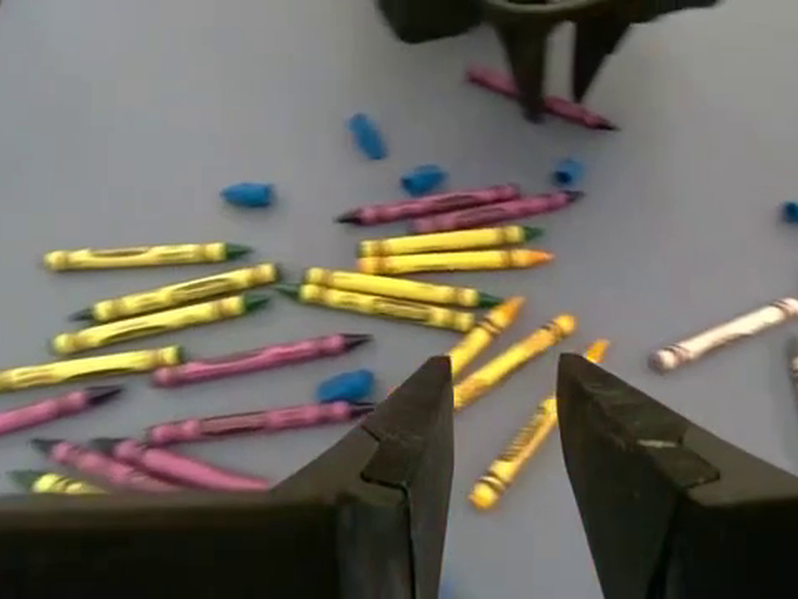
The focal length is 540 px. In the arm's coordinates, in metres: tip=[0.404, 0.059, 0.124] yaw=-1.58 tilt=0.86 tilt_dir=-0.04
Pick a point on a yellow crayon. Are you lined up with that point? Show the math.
Yellow crayon: at (492, 483)
Spot straight below the gripper: (471, 489)
Error right in the picture ≈ 0.009 m
Error up in the picture ≈ 0.002 m
Picture right, in the arm's axes = (cos(yaw), sin(yaw)) = (cos(-1.58), sin(-1.58)) = (-0.009, -1.000)
Picture up, in the arm's axes = (-sin(yaw), cos(yaw)) = (1.000, -0.009)
Move = error right × picture right + error up × picture up = 0.009 × (-0.009, -1.000) + 0.002 × (1.000, -0.009) = (0.002, -0.009) m
Goal = tip + move = (0.404, 0.059) + (0.002, -0.009) = (0.406, 0.050) m
Distance to move = √(0.002² + (-0.009)²) = 0.009 m
Lined up (within 0.02 m)? 0.009 < 0.02, so yes
